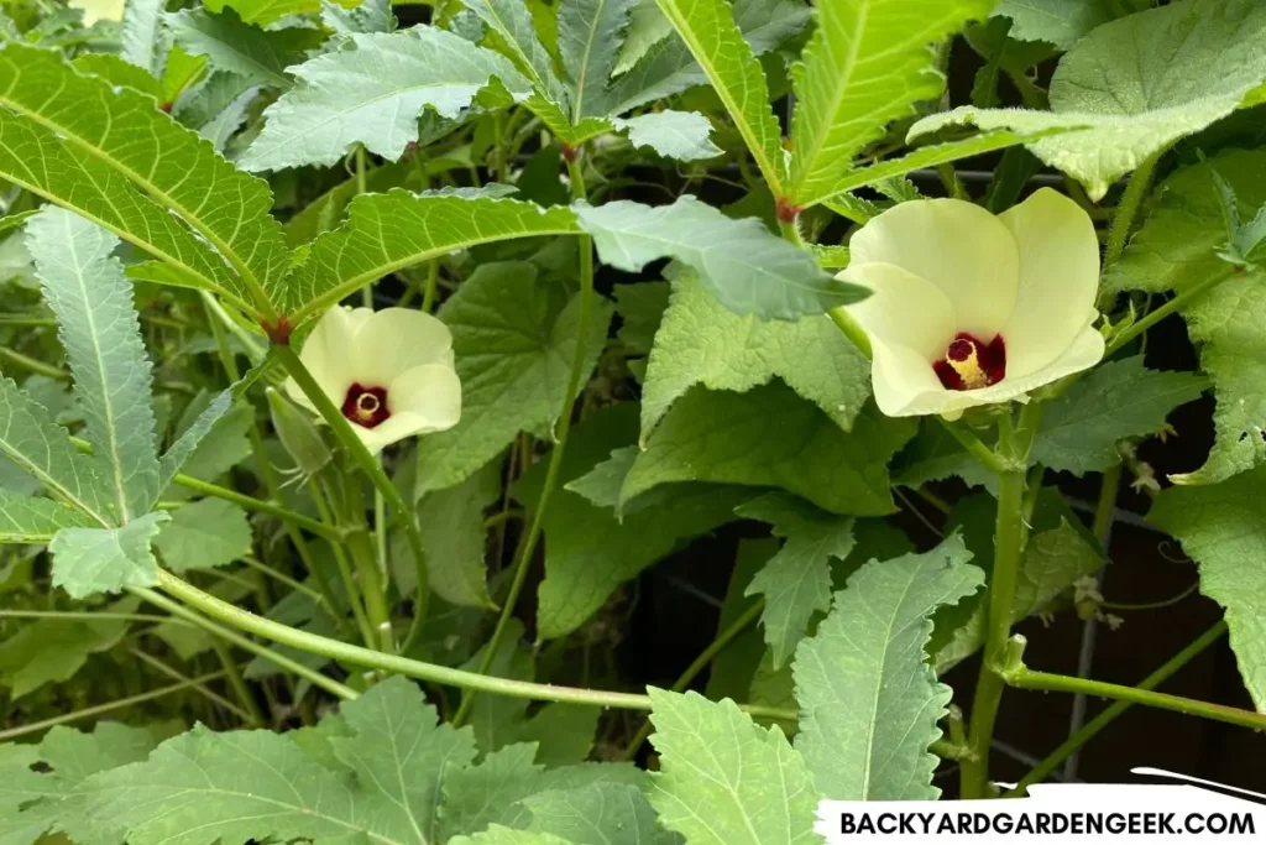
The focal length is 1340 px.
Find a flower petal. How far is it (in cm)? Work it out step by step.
Location: (1002, 389)
Opposite edges: (880, 410), (1103, 351)
Apparent span = sqrt((1103 - 880)**2 + (410 - 351)**2) = 231 px
True span ~ 6.1 cm
Depth = focal length * true span / apparent span = 1340 * 6.1 / 231 = 35.4 cm
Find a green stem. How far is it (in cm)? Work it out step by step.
Location: (412, 667)
Opposite edges: (158, 585), (791, 718)
Apparent span = sqrt((791 - 158)**2 + (718 - 585)**2) = 647 px
True span ~ 20.0 cm
Depth = focal length * true span / apparent span = 1340 * 20.0 / 647 = 41.4 cm
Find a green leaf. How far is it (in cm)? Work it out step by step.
Location: (100, 353)
Opposite edges: (62, 210), (144, 512)
Apparent span = sqrt((144 - 62)**2 + (512 - 210)**2) = 313 px
True span ~ 9.8 cm
Depth = focal length * true span / apparent span = 1340 * 9.8 / 313 = 42.0 cm
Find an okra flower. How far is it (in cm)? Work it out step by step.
Location: (973, 301)
Opposite edges: (862, 328), (1098, 270)
Apparent span = sqrt((1098 - 862)**2 + (328 - 270)**2) = 243 px
True span ~ 6.8 cm
Depth = focal length * true span / apparent span = 1340 * 6.8 / 243 = 37.5 cm
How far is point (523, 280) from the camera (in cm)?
53.9
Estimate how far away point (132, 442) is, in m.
0.414
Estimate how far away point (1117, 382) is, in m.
0.426
